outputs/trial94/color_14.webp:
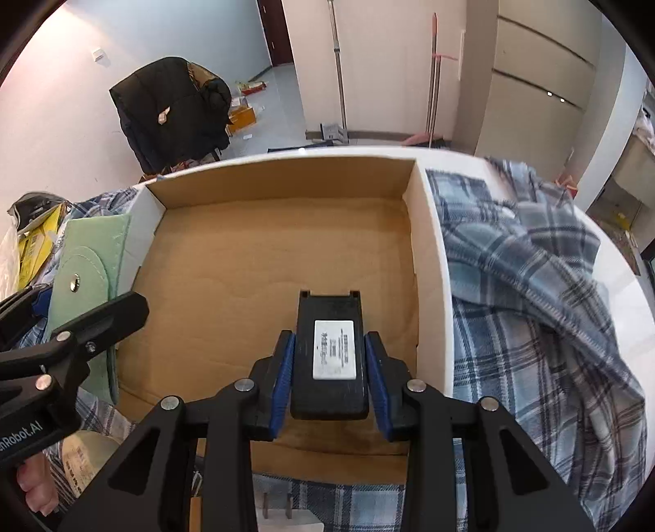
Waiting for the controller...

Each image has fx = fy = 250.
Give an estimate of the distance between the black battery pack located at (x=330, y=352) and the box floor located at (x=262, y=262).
8.8 centimeters

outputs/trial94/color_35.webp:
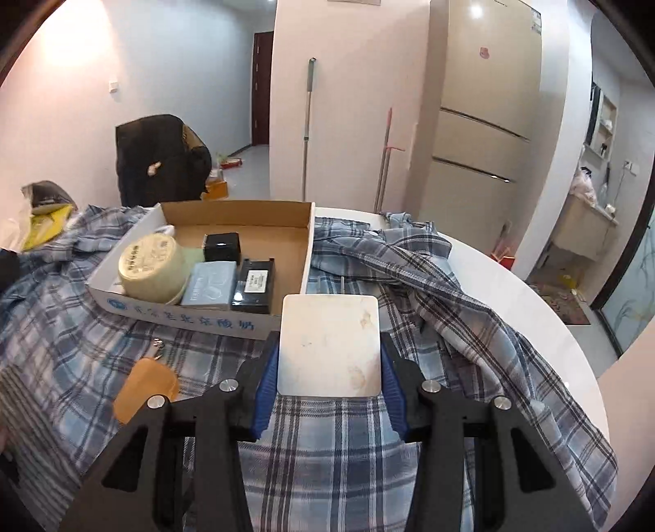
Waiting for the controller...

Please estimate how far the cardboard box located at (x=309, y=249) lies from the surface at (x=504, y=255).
155.4 centimeters

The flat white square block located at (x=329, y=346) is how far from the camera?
10.6 centimeters

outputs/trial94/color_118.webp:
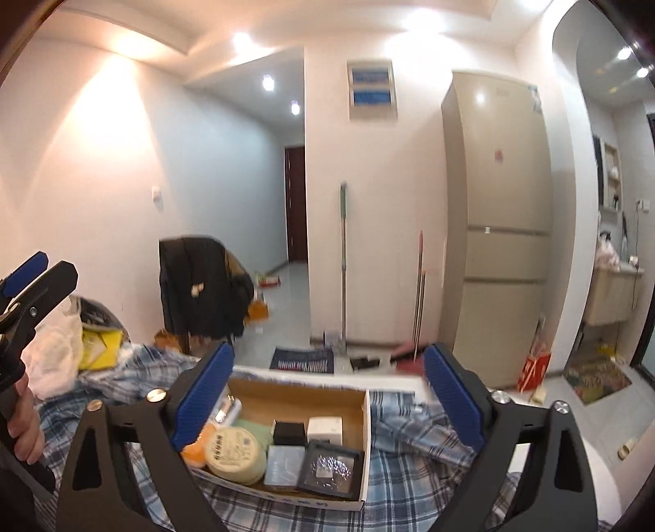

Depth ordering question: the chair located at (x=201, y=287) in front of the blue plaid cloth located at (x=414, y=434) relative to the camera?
no

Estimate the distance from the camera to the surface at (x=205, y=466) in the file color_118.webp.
21.2 centimeters

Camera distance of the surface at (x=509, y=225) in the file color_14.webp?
14.6 centimeters

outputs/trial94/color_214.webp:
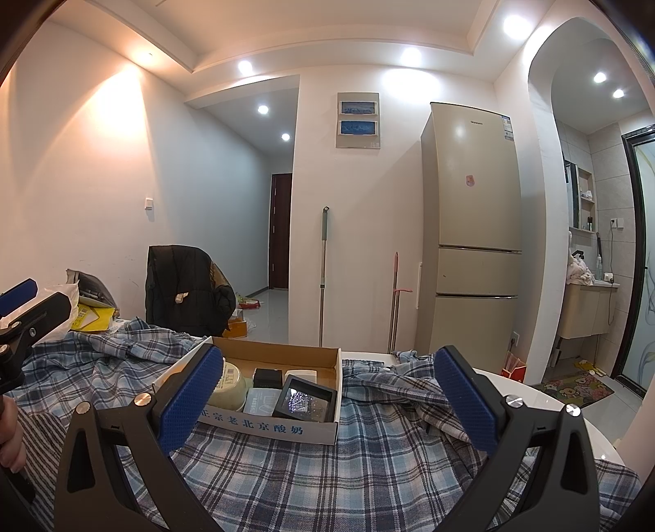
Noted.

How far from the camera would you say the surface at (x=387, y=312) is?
172.0 centimeters

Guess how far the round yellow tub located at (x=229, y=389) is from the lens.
25.1 centimeters

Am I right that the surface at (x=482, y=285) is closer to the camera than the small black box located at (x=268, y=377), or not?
no

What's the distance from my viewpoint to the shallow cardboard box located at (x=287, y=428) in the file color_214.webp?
23.4 centimeters

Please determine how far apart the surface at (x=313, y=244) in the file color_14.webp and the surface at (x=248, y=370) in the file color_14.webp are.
9.4 centimeters

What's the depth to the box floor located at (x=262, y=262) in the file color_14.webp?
17.3 centimeters

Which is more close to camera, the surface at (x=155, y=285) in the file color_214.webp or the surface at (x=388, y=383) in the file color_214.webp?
the surface at (x=388, y=383) in the file color_214.webp

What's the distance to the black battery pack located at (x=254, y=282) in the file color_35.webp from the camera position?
23.4 centimeters

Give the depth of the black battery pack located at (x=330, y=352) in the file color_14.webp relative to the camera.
11.2 centimeters

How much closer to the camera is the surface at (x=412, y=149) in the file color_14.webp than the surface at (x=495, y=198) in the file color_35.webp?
81.5 centimeters

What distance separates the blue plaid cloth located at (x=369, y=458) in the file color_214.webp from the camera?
21.2 centimeters

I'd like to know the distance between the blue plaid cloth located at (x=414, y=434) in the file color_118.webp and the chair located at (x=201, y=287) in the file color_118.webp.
144.3 centimeters

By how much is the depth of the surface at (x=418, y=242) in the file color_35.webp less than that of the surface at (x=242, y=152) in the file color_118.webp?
261.3 centimeters

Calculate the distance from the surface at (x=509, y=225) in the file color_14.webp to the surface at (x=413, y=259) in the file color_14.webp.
8.2 centimeters

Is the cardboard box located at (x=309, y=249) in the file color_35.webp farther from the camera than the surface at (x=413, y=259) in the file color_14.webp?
yes

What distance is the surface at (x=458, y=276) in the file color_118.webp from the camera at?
118.8 centimeters

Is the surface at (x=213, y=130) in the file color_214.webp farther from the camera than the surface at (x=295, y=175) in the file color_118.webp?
no

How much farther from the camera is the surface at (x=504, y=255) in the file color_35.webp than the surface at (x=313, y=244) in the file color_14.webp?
112.0 centimeters

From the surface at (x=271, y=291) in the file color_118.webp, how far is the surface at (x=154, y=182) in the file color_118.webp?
196.3 centimeters

